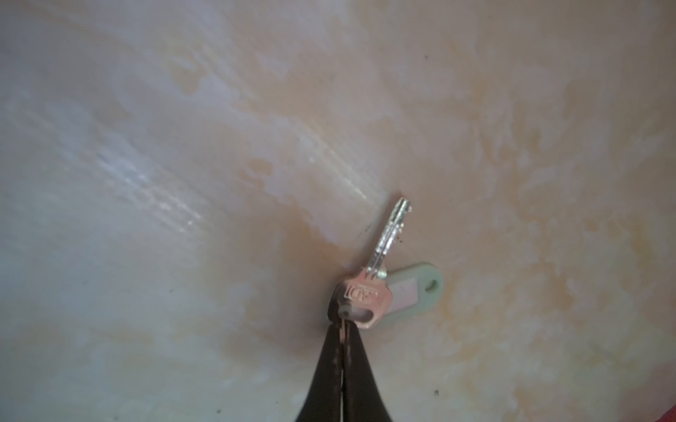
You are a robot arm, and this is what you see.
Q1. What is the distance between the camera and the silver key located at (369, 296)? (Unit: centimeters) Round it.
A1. 9 cm

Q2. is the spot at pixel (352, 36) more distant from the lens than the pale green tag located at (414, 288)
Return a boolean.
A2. false

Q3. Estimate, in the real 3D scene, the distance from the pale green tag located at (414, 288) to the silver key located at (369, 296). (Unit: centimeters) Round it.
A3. 2 cm

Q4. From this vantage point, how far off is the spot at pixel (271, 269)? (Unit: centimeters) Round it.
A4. 8 cm

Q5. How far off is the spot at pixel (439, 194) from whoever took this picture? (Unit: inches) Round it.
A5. 4 in

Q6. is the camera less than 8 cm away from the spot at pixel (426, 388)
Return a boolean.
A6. false

